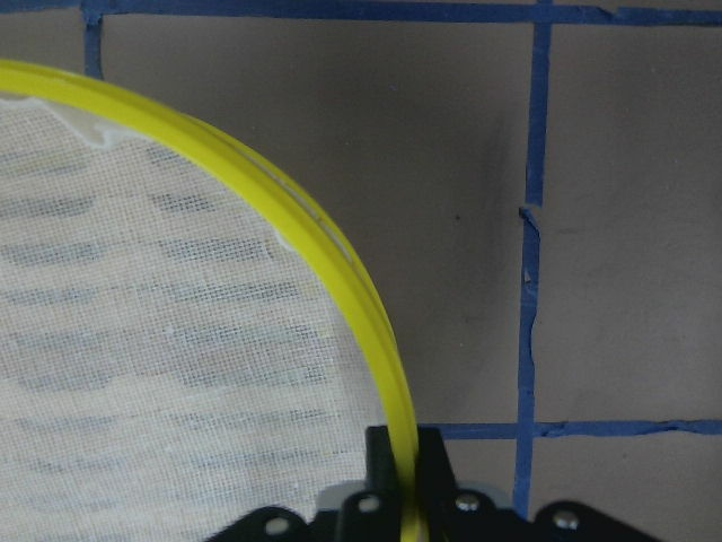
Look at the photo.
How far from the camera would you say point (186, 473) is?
170 mm
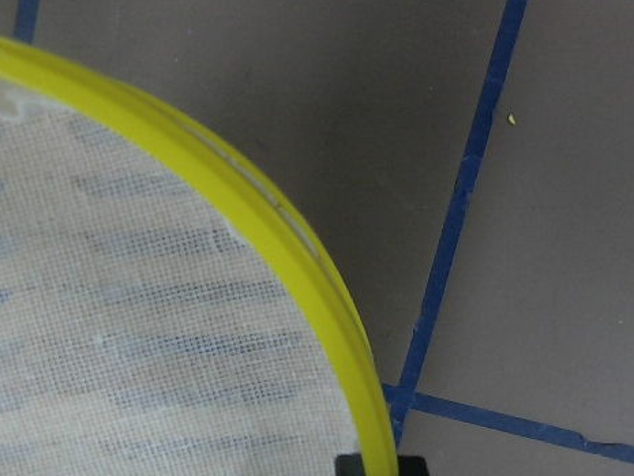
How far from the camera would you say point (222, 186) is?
125 mm
